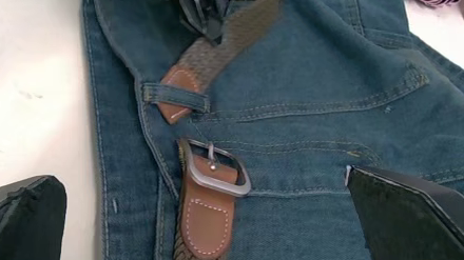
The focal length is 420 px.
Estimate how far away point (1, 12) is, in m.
0.265
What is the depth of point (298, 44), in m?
0.319
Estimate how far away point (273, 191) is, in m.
0.234
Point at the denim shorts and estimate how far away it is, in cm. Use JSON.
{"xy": [337, 88], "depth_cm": 30.1}
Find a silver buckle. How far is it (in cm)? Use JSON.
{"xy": [240, 188], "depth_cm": 21.8}
